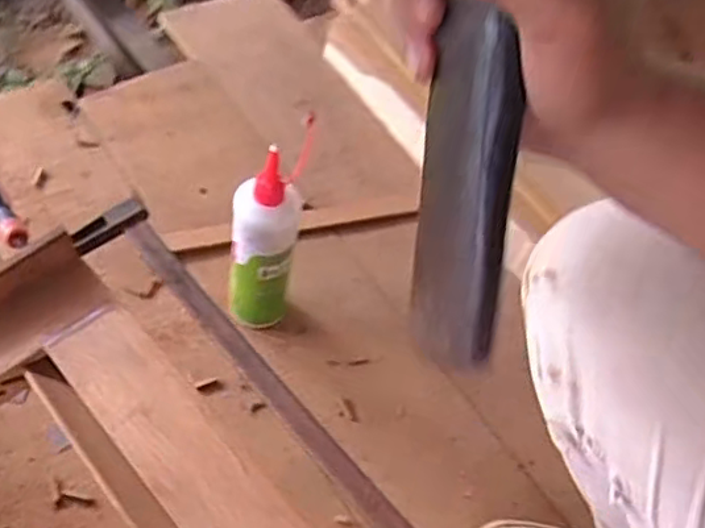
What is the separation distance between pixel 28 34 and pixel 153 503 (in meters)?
2.425

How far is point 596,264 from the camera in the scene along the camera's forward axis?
40.3 cm

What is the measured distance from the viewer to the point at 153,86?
3.472ft

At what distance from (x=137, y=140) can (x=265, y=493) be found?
0.644 meters

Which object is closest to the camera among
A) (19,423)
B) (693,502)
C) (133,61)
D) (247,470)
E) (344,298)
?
(693,502)

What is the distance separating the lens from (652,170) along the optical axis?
34.3 cm

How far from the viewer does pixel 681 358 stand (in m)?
0.394

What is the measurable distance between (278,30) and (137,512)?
0.852m

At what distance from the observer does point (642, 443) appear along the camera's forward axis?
0.403 m

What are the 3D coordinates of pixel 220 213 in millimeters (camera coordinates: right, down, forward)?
(-174, -63, 953)

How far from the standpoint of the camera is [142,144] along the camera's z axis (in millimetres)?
981

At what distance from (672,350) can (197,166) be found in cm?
71.6

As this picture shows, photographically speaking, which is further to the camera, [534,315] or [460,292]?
[534,315]

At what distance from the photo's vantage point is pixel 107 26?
1286 mm

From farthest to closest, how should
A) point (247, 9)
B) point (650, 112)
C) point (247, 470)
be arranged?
point (247, 9) → point (247, 470) → point (650, 112)

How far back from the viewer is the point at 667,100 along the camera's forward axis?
321mm

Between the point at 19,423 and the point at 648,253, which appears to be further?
the point at 19,423

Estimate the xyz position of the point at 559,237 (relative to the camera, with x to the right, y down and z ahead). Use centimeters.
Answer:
(11.2, -1.2, 42.9)

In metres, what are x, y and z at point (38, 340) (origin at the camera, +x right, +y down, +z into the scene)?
(-0.243, 0.058, 0.538)

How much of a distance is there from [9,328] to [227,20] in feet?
2.439

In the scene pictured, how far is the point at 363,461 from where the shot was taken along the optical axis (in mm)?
761

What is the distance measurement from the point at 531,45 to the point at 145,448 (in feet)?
1.172

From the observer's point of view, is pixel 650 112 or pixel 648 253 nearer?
pixel 650 112
